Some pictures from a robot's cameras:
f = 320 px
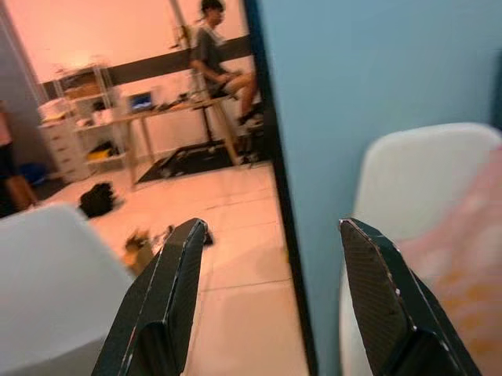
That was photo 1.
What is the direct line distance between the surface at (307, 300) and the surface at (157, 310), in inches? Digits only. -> 31.8
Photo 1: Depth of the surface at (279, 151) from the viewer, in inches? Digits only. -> 26.4
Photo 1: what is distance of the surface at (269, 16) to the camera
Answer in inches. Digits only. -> 22.5
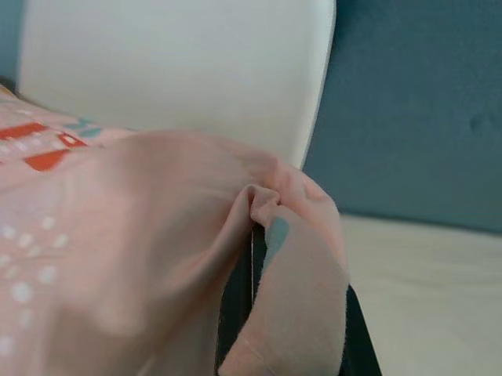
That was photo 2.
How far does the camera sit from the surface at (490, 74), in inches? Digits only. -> 10.9
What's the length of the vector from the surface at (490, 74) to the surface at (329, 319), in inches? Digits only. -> 12.3
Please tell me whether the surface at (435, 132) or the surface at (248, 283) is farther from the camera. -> surface at (435, 132)
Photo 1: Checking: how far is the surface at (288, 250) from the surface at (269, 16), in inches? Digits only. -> 19.9
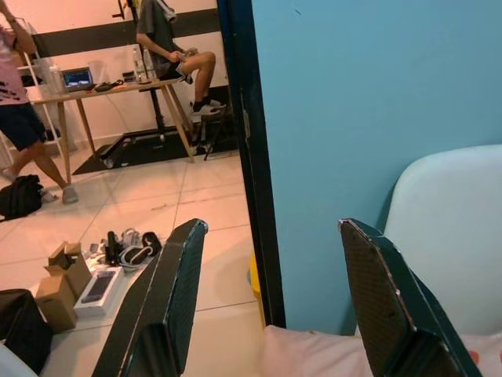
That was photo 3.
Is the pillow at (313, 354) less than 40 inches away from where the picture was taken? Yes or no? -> yes
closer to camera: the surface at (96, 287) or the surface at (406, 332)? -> surface at (406, 332)
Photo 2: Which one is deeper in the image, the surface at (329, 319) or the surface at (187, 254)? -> surface at (187, 254)
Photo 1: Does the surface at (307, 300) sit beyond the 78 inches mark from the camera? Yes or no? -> no
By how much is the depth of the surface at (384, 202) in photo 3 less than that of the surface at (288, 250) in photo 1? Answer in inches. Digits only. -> 12.3
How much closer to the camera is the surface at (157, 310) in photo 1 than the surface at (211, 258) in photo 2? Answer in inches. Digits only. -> 0.9
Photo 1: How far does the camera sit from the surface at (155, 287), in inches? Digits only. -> 2.9
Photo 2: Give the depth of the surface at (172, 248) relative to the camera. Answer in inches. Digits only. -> 4.0
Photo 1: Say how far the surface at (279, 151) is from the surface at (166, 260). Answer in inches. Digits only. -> 23.6
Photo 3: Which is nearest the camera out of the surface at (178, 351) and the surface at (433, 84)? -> surface at (178, 351)
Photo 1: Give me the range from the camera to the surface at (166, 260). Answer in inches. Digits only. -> 3.2
